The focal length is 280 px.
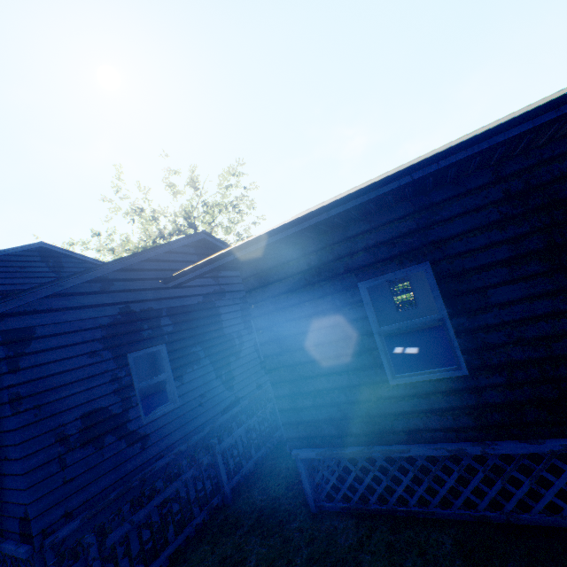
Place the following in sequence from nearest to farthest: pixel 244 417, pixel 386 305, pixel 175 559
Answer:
1. pixel 175 559
2. pixel 244 417
3. pixel 386 305

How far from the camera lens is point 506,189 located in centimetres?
353

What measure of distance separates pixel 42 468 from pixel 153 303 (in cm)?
380

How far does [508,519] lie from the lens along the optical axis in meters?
3.70

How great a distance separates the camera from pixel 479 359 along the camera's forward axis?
3725 millimetres

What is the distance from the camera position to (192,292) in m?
8.77

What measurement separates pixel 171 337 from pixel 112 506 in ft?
11.8

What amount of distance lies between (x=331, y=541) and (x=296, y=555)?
554 millimetres

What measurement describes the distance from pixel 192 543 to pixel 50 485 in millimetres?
2615

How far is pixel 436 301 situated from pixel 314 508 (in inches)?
161

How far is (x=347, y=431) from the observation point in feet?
15.1

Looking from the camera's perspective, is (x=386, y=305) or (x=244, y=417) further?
(x=386, y=305)

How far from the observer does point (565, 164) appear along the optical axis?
327 centimetres

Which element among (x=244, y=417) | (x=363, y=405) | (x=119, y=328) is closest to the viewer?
(x=363, y=405)

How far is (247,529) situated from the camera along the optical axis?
5.00 m

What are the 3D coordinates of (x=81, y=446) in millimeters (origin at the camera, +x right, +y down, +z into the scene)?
(-3746, 3008, 5246)

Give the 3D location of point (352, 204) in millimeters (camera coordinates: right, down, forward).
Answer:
(773, -893, 3193)

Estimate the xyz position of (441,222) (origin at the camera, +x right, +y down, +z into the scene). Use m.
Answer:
(2.15, -0.83, 3.86)

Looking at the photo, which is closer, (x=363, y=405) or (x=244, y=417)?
(x=363, y=405)

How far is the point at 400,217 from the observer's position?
409 cm

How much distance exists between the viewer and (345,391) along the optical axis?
4.57 meters

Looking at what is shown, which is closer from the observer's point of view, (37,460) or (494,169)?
(494,169)

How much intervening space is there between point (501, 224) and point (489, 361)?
1.76 m
